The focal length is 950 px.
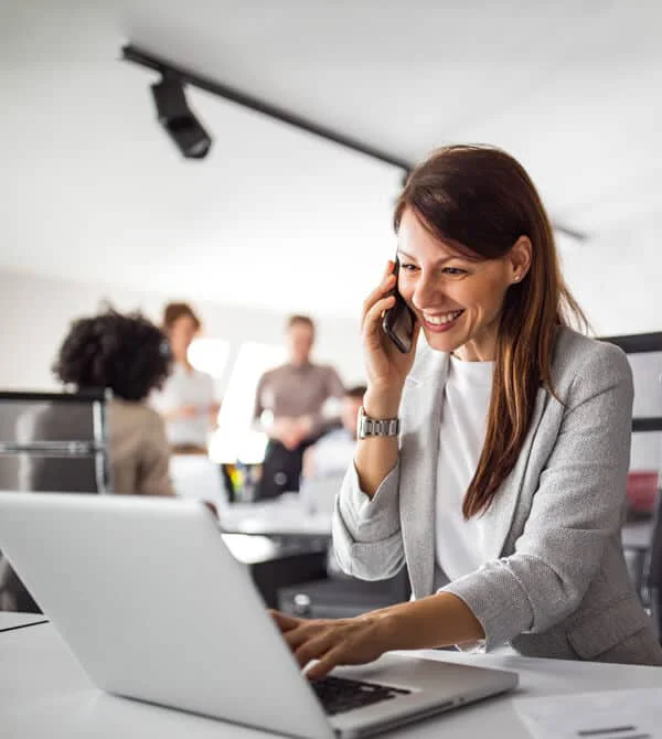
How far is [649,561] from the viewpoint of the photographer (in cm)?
242

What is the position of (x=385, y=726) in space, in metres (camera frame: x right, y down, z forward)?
(0.04, 0.27, 0.72)

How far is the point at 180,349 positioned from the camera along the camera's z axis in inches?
210

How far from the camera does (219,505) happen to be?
4.21 meters

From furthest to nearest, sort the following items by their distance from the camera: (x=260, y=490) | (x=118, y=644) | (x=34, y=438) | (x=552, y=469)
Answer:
(x=260, y=490), (x=34, y=438), (x=552, y=469), (x=118, y=644)

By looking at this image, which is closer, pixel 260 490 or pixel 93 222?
pixel 260 490

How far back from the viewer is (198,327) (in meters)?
5.30

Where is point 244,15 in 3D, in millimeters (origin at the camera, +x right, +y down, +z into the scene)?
(-402, -1641, 4418)

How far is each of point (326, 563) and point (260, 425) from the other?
2840 millimetres

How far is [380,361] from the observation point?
55.2 inches

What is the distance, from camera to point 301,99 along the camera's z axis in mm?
5641

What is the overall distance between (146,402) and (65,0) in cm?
222

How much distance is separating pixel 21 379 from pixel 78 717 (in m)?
9.25

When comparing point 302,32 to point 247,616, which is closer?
point 247,616

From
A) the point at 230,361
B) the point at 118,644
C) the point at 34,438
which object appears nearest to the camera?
the point at 118,644

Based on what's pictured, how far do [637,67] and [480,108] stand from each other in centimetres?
97

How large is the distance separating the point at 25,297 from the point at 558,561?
905cm

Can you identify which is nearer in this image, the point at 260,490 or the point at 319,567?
the point at 319,567

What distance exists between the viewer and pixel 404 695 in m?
0.78

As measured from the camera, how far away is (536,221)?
4.28ft

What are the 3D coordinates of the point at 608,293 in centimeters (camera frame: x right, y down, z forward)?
(260, -71, 893)

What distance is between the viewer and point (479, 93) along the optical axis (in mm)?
5504

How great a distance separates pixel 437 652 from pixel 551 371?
0.43 meters
